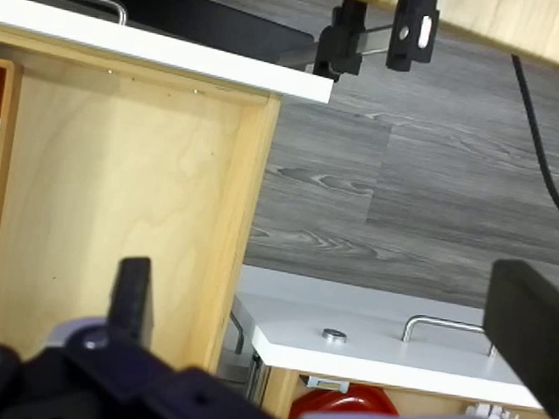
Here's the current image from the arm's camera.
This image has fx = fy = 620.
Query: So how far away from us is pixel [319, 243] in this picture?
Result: Estimated at 1428 mm.
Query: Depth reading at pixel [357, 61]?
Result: Somewhere near 501 mm.
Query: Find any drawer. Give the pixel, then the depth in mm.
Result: [121, 168], 568 mm
